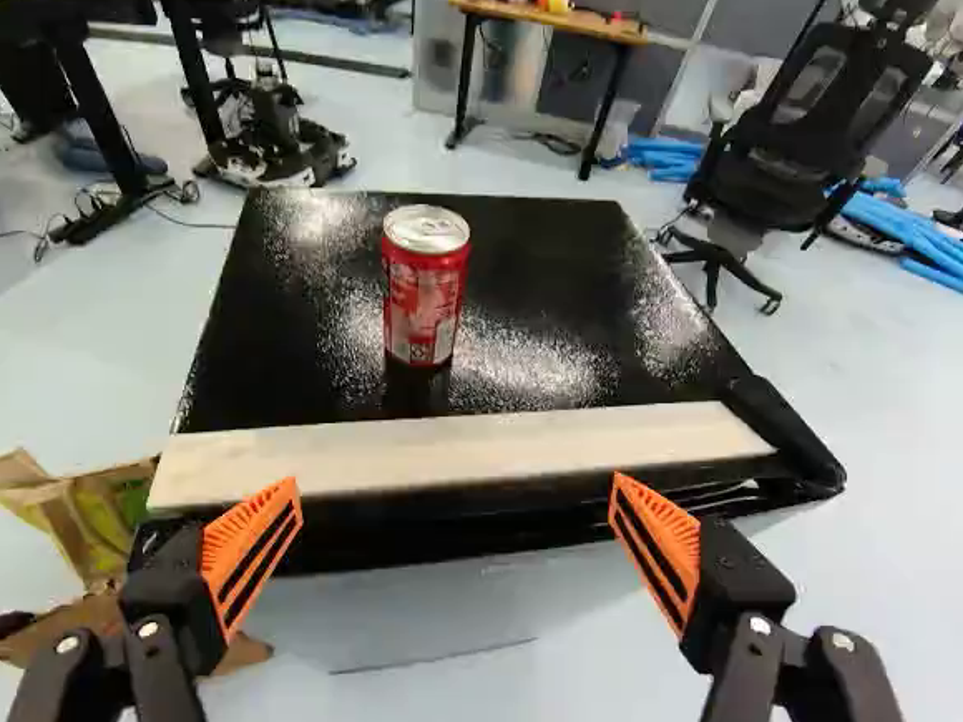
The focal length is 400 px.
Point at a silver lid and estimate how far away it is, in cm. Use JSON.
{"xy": [419, 226], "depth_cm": 25.8}
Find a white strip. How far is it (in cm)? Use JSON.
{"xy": [344, 458], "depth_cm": 25.8}
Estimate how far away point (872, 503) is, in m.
1.268
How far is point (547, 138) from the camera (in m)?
2.736
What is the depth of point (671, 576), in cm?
13.0
